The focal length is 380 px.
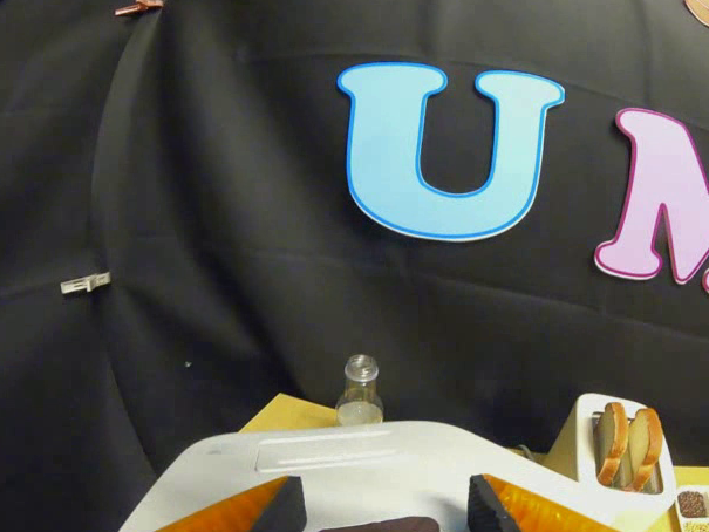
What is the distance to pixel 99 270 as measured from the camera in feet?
2.14

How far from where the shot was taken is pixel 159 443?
28.69 inches

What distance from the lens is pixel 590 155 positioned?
0.44m

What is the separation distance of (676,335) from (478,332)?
0.34 meters

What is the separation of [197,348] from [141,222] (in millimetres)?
309

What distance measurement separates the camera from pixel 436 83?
18.84 inches

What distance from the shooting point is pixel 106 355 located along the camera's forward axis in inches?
26.34

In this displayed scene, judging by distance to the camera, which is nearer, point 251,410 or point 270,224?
point 270,224

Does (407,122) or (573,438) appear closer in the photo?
(573,438)

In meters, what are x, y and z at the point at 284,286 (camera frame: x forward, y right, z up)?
(0.606, -0.115, -0.036)

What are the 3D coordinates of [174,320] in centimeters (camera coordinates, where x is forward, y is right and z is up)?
(68.3, -36.3, -11.1)

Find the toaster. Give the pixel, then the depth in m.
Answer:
(625, 443), 0.255 m

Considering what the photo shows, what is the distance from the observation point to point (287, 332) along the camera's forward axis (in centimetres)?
62.5

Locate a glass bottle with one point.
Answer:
[358, 390]

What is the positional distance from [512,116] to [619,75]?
204 millimetres

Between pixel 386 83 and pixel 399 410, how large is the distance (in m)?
0.60

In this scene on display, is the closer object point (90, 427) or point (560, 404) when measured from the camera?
point (560, 404)

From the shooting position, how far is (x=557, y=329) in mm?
496

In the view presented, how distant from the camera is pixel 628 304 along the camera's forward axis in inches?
17.56
